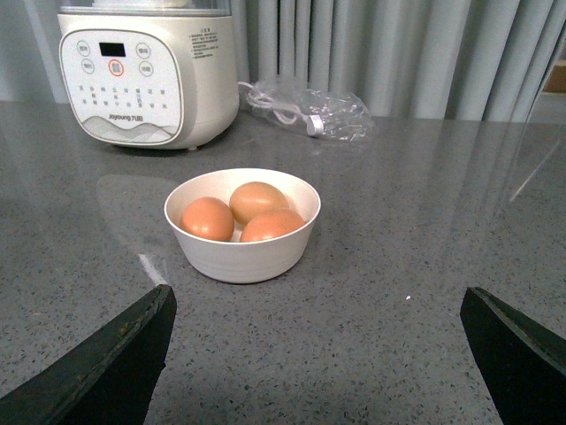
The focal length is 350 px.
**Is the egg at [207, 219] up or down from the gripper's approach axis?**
down

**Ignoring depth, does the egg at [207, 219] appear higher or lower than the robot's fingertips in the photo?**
higher

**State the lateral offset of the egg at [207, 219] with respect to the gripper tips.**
left by 65 mm

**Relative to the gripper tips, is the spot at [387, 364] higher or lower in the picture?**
lower

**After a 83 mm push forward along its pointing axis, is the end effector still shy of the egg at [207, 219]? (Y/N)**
Y

